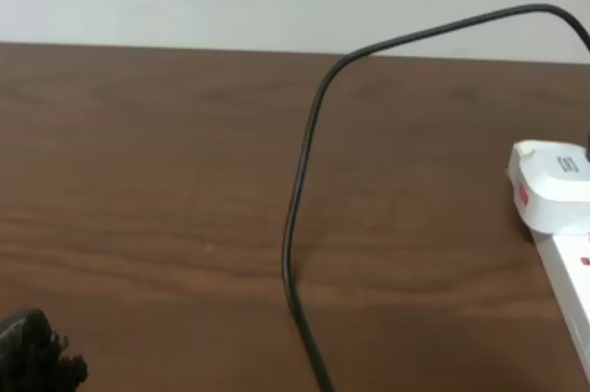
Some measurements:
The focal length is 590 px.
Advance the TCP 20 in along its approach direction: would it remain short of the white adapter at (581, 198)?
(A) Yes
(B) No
(B)
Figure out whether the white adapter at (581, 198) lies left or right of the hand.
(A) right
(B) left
(A)
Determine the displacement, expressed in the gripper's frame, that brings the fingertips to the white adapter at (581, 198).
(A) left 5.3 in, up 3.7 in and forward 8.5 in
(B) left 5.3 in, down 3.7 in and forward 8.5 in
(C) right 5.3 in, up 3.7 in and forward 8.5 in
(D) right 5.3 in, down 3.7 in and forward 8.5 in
(D)
